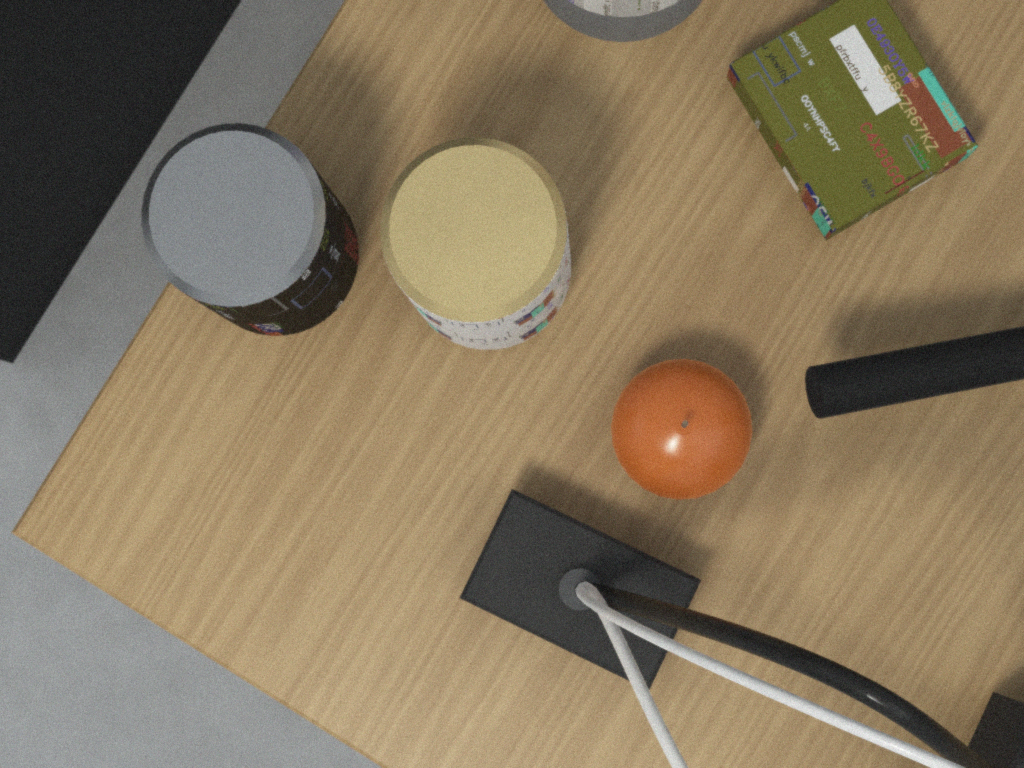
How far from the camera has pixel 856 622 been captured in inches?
31.80

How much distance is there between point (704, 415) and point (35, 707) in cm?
113.6

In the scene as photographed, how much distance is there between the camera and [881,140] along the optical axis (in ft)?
2.624

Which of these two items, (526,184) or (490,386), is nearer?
(526,184)

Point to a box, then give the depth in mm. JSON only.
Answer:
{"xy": [850, 111], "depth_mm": 802}

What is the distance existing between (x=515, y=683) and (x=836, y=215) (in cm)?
25.0

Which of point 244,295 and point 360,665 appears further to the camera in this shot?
point 360,665

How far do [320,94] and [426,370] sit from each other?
0.137 metres

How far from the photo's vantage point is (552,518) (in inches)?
30.89

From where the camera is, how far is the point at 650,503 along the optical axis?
817 millimetres

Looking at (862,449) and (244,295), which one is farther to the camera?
(862,449)

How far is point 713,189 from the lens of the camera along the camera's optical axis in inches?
32.59

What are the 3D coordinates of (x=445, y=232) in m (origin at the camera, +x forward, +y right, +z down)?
(0.720, -0.026, -0.060)

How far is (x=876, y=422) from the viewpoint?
815mm

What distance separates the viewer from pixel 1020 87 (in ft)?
2.707

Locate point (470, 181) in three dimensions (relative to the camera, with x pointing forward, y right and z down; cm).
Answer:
(72.2, -1.6, -8.0)

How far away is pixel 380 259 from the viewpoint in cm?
83.2

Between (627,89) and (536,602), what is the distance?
0.778 feet
